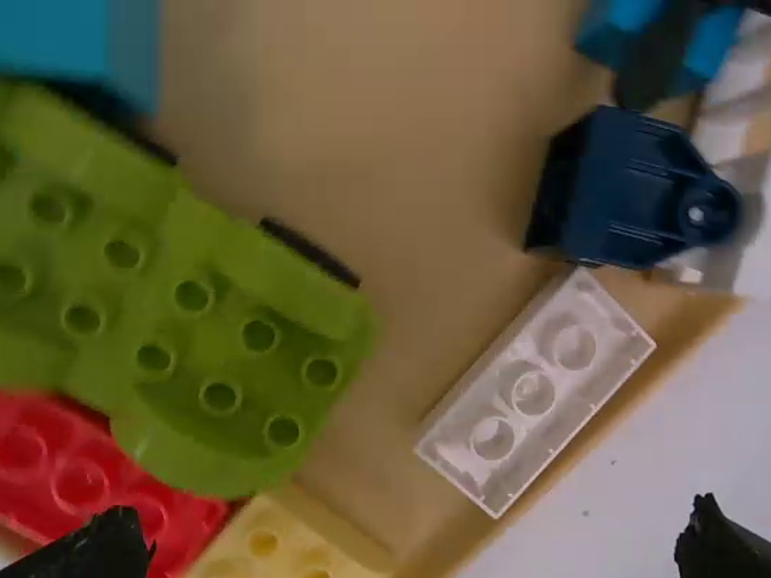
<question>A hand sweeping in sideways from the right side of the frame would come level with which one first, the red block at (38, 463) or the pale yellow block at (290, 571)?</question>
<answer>The pale yellow block.</answer>
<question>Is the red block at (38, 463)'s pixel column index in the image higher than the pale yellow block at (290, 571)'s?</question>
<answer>No.</answer>
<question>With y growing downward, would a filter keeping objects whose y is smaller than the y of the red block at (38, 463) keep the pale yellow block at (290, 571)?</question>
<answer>No.</answer>
